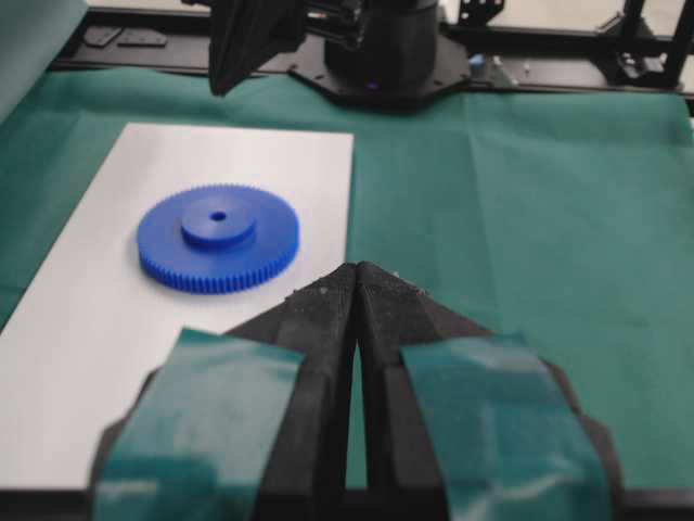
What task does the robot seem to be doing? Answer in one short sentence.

The gripper seems to be getting ready to pick something up from the work surface.

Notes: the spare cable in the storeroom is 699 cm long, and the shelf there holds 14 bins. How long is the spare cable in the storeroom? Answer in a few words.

699 cm

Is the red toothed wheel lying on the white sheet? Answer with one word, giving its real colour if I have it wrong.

Blue

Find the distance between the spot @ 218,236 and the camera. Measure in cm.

48.4

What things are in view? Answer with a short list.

Gear, white sheet, green cloth, gripper fingers, black robot parts

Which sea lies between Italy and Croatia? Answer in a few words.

The Adriatic Sea

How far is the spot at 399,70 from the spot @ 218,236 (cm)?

32.5

